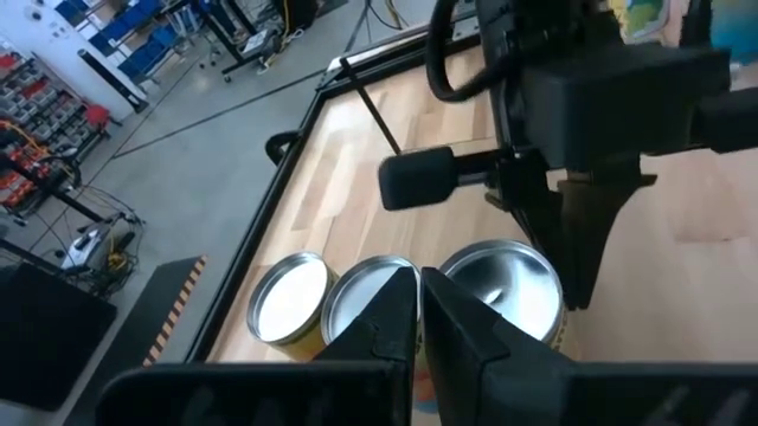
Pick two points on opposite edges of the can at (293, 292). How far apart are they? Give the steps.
True size: about 7.1 cm
Opposite edges: (282, 351), (301, 252)
Size in pixels = sqrt((301 - 282)^2 + (351 - 252)^2) = 101 px
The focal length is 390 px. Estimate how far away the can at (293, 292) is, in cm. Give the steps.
Distance from the camera = focal length * true size / size in pixels = 390 * 7.1 / 101 = 27.4 cm
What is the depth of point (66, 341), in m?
2.195
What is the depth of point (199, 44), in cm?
522.5
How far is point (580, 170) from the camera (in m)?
0.139
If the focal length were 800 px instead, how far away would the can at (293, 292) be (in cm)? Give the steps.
Distance from the camera = focal length * true size / size in pixels = 800 * 7.1 / 101 = 56.2 cm
